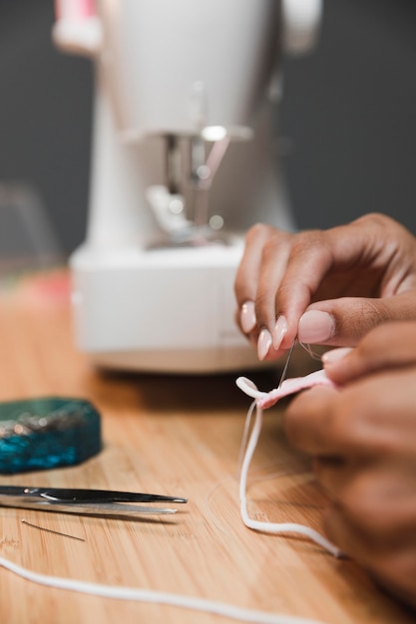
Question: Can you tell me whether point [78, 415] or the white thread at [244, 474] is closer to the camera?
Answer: the white thread at [244, 474]

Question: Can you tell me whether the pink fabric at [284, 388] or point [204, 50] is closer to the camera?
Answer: the pink fabric at [284, 388]

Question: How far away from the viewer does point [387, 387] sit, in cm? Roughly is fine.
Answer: 56 centimeters

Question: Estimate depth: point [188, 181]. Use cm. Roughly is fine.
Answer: 97 centimeters

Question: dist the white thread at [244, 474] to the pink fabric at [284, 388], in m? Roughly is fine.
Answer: 0.08 meters

